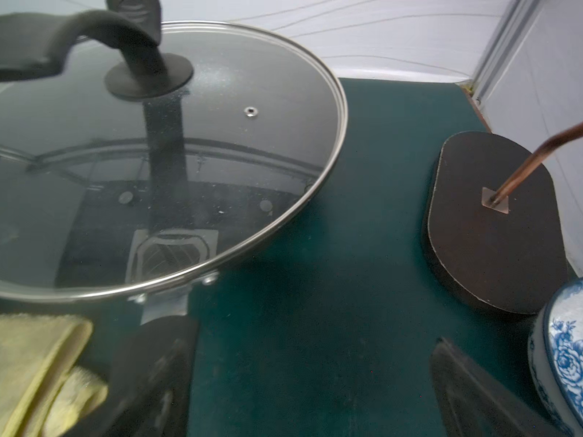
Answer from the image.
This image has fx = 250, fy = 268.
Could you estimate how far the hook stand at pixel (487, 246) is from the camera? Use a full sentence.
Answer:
The hook stand at pixel (487, 246) sits 212 millimeters from the camera.
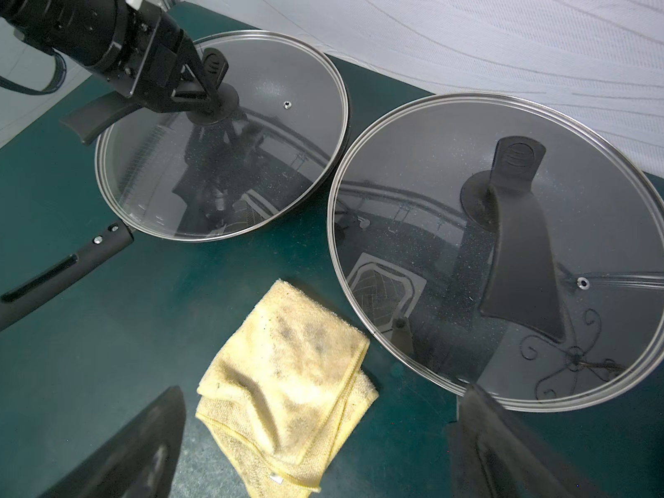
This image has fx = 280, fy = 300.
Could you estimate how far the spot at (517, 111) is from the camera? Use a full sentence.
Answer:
The spot at (517, 111) sits 337 millimeters from the camera.
